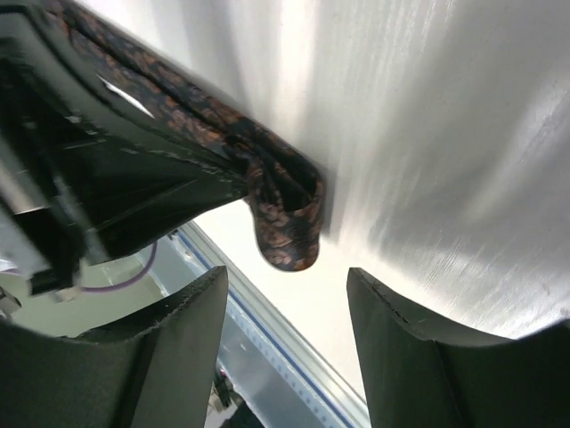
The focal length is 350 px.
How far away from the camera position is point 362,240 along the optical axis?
0.173 m

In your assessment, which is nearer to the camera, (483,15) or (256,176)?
(483,15)

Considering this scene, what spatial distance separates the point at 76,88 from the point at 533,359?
13.8 cm

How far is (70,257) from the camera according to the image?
0.142 metres

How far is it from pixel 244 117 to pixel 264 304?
19.1 cm

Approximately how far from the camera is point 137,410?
0.064 metres

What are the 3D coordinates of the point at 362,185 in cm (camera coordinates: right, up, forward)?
(3.3, 2.2, 15.3)

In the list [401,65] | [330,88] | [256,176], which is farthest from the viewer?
[256,176]

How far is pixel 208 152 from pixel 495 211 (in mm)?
127

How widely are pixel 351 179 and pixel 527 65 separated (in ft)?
0.268

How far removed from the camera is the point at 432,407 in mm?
63

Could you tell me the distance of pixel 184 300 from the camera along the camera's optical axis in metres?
0.099

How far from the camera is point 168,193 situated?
0.160 meters

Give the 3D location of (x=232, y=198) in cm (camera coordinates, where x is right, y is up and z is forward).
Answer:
(-3.2, 2.0, 18.9)

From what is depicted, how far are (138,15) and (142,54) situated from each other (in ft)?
0.086

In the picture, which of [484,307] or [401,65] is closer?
[401,65]

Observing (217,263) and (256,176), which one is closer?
(256,176)

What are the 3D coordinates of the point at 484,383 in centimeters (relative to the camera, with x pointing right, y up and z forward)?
(2.6, -2.0, 4.5)

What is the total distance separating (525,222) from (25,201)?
0.547ft

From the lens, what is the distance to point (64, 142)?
11.8 cm

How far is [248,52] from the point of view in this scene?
0.525 ft

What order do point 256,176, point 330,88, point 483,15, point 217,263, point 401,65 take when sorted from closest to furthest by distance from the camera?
point 483,15 < point 401,65 < point 330,88 < point 256,176 < point 217,263

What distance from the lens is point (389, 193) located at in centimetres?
14.3
